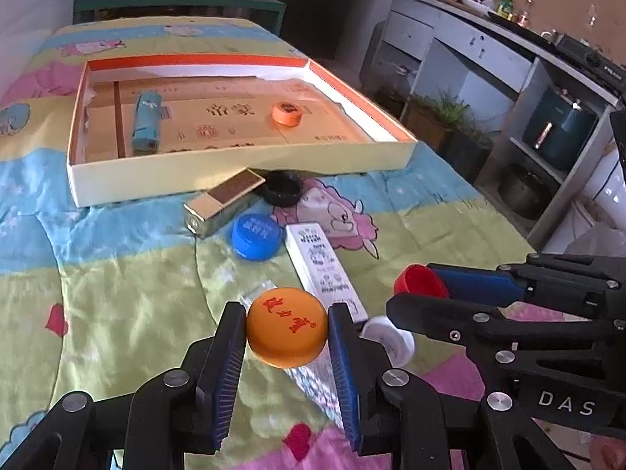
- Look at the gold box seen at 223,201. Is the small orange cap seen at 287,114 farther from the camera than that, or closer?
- Farther.
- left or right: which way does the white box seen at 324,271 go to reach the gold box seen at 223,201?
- Left.
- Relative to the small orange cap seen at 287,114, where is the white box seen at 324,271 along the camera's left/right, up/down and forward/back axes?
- Right 2.1cm, down 13.3cm, back 13.0cm.
